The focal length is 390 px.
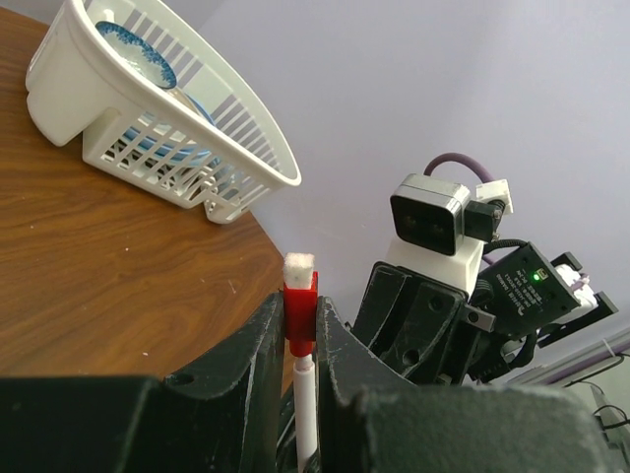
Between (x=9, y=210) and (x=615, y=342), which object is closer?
(x=9, y=210)

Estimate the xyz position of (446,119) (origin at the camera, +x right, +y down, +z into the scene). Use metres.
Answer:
(0.244, -0.234, 0.746)

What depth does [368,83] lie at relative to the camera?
77.7cm

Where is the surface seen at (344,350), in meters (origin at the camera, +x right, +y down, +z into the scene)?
(0.005, 0.026, 0.090)

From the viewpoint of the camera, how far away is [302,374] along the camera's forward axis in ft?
0.52

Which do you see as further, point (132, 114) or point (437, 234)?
point (132, 114)

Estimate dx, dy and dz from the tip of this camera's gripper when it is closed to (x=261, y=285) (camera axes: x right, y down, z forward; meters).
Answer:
(-0.099, 0.057, 0.539)

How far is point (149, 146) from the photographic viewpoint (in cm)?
49.6

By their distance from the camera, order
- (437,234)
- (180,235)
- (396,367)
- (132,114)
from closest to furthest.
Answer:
1. (396,367)
2. (437,234)
3. (132,114)
4. (180,235)

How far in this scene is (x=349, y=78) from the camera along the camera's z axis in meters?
0.79

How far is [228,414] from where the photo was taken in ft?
0.17

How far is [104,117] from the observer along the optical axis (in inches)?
18.22

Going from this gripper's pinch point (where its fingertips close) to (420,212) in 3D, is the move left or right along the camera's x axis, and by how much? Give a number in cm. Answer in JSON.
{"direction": "right", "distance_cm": 6.7}

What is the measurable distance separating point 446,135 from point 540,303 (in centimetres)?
56.0

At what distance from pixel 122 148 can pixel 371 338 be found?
0.43 m

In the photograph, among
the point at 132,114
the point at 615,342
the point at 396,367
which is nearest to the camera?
the point at 396,367

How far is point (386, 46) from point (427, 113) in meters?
0.16

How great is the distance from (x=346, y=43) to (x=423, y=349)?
73.2 centimetres

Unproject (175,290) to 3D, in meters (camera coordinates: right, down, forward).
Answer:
(-0.192, 0.067, 0.506)

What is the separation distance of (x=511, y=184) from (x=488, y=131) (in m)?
0.11

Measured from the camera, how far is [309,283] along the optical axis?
0.449ft

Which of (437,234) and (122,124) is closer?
(437,234)

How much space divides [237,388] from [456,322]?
0.580 ft

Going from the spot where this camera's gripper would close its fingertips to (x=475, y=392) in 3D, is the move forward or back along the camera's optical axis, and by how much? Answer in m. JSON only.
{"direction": "back", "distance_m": 0.115}

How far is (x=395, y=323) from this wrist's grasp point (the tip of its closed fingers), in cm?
9.5

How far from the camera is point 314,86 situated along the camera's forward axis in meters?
0.81

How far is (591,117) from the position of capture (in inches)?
26.63
